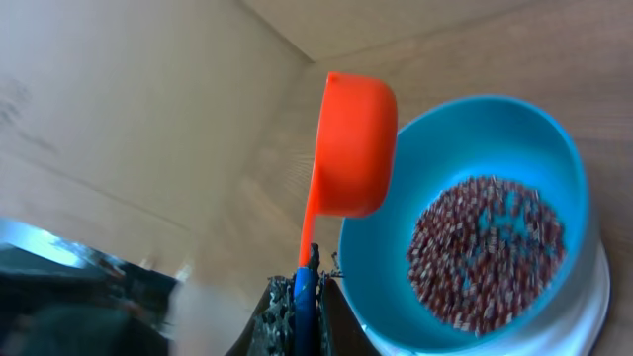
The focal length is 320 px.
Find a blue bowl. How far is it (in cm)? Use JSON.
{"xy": [487, 134], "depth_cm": 23.1}
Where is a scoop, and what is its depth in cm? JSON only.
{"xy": [357, 133], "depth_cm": 10.7}
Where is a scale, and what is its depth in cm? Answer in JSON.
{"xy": [568, 339], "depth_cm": 18.2}
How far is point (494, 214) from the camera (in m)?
0.229
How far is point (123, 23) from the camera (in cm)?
78.9
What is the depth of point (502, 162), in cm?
23.7
